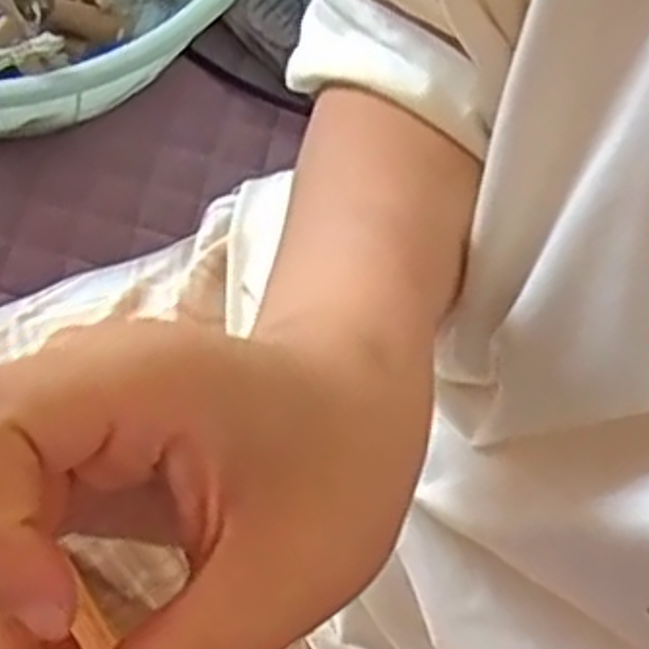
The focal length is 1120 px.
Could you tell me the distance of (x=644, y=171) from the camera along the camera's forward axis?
0.268 meters

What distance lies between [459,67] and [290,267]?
0.086 meters

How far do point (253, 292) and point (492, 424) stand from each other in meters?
0.143

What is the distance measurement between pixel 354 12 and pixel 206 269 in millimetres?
146

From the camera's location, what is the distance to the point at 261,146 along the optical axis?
0.648 m

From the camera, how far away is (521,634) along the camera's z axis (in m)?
0.359

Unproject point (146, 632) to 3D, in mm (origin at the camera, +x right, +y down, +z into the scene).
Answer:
(-29, 51, 183)

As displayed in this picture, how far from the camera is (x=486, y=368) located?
1.125 ft

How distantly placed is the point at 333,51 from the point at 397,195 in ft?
0.290

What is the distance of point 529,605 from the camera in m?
0.362

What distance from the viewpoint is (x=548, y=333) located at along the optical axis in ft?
0.992

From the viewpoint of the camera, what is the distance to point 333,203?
1.071 ft

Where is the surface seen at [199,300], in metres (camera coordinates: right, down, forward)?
(-0.053, -0.010, 0.470)

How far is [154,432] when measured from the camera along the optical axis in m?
0.178

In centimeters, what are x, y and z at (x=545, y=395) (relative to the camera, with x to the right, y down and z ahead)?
(5.9, 2.0, 32.0)

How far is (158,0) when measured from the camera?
650mm
